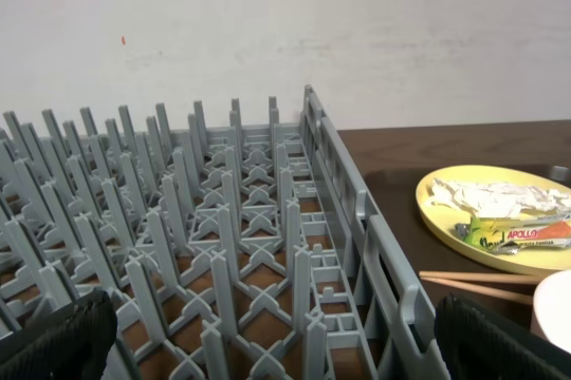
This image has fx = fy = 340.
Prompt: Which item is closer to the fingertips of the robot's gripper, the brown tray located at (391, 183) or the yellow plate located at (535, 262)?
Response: the yellow plate

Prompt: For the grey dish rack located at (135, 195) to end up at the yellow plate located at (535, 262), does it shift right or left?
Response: right

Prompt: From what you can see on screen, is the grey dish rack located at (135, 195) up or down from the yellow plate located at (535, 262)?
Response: up

